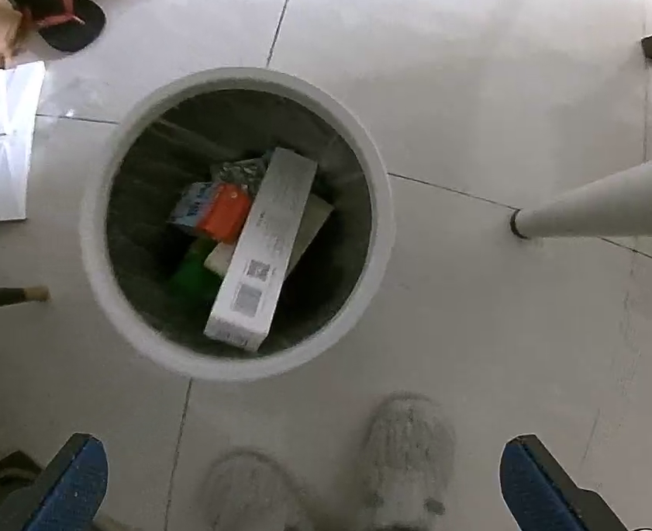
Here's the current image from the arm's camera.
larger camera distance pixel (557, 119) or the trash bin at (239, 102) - pixel (557, 119)
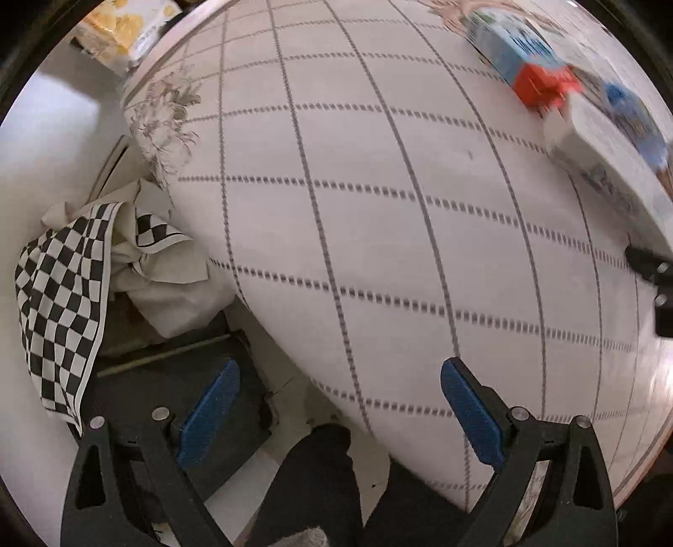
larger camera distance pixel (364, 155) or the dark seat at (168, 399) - the dark seat at (168, 399)
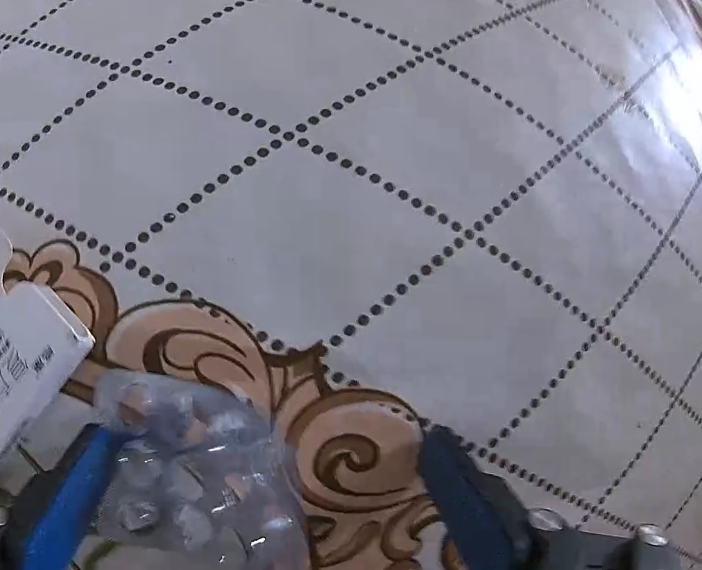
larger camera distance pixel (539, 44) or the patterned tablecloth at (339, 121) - pixel (539, 44)
